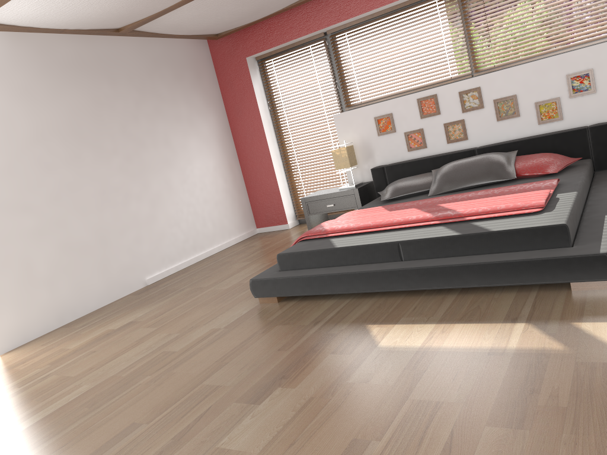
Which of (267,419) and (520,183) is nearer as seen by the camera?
(267,419)

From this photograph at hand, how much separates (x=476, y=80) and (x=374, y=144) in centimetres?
120

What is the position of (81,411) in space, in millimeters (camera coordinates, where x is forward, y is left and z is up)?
(2614, 1104, -915)

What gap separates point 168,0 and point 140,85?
1.43 meters

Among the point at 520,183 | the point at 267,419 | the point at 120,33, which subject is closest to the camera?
the point at 267,419

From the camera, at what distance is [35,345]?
4060mm

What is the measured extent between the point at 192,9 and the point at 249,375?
3421 millimetres

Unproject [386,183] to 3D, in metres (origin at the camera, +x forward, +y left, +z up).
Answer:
(5.39, -0.85, 0.45)

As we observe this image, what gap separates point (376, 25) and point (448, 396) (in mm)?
4532

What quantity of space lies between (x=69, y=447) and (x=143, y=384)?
0.54m

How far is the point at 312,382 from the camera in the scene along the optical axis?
2315 mm

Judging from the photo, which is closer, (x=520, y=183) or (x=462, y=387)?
(x=462, y=387)

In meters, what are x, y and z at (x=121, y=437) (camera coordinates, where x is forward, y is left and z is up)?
(2.24, 0.78, -0.90)

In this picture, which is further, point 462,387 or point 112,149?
point 112,149

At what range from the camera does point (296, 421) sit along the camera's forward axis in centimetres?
203

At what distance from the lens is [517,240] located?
2797mm

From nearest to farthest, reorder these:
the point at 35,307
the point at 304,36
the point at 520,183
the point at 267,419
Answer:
the point at 267,419, the point at 520,183, the point at 35,307, the point at 304,36

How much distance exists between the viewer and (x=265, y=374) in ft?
8.26

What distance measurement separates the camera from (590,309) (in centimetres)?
235

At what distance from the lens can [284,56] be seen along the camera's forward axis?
611 centimetres

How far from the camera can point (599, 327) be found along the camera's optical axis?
2168 millimetres

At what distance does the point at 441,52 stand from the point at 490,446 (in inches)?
176

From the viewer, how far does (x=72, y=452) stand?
2.22 m
